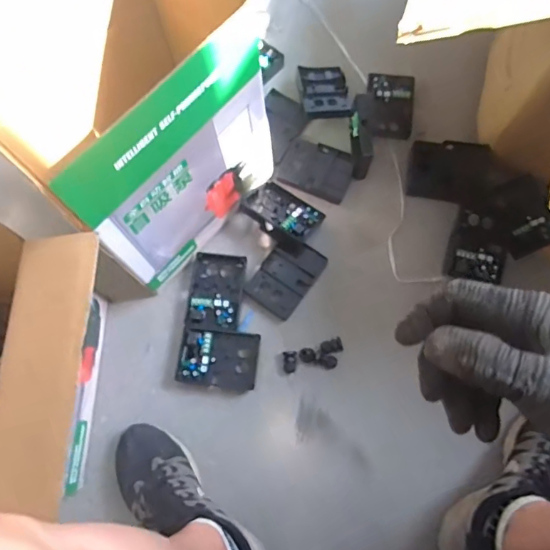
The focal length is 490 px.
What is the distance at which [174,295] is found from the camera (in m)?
0.821

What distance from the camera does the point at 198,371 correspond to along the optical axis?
2.513 ft

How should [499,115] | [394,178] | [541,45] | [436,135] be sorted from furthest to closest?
[436,135], [394,178], [499,115], [541,45]

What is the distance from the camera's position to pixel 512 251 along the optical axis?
32.13 inches

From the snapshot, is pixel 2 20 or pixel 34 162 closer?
pixel 34 162

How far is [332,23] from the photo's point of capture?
101.2cm

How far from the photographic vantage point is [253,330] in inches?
31.35

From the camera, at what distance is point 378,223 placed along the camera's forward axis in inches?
33.13

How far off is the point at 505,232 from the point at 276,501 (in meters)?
0.557

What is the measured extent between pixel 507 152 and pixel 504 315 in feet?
1.946

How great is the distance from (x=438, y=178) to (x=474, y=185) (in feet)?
0.190

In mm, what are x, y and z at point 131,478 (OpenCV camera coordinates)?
(-205, 289, 713)

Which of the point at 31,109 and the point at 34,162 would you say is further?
the point at 31,109

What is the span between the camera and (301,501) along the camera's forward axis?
742mm

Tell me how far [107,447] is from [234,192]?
17.21 inches

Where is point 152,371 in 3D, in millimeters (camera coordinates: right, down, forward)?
(-194, 153, 789)

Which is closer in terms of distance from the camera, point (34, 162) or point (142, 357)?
point (34, 162)

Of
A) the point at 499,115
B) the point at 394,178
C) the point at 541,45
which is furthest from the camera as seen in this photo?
the point at 394,178

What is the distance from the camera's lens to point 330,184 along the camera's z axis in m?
0.845

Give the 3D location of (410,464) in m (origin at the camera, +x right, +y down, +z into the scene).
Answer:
(0.194, 0.270, 0.720)

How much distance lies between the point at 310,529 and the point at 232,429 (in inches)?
7.11

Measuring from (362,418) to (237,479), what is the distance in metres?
0.207

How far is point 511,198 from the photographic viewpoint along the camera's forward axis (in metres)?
0.812
